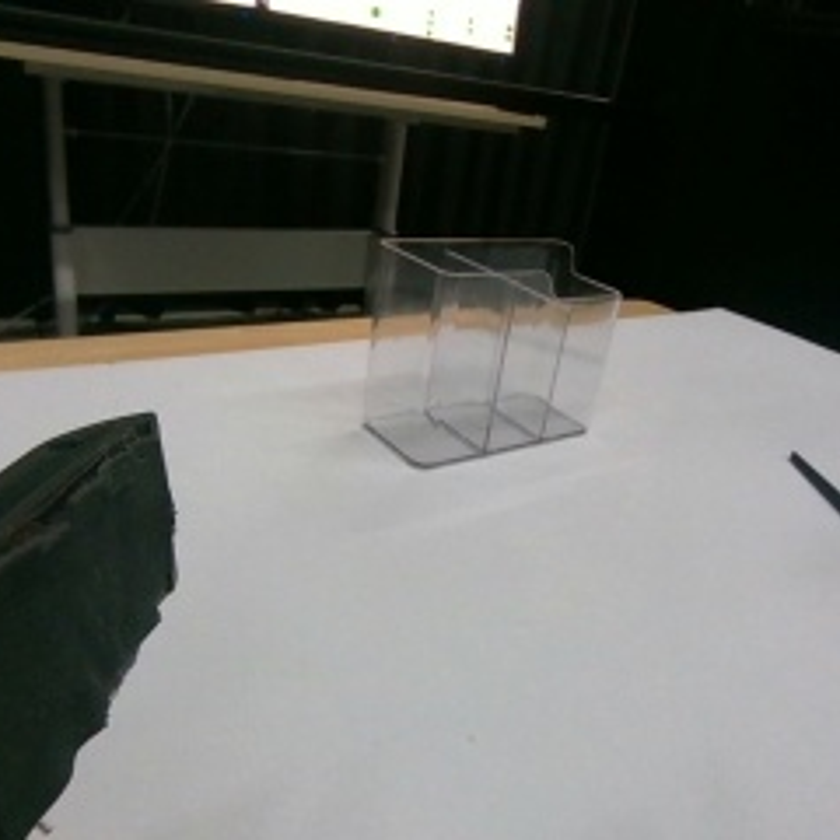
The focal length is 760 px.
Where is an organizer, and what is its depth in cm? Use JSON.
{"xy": [495, 323], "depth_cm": 37.3}
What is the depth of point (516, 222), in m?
2.730
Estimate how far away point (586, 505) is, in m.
0.377
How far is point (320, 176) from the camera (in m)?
2.045
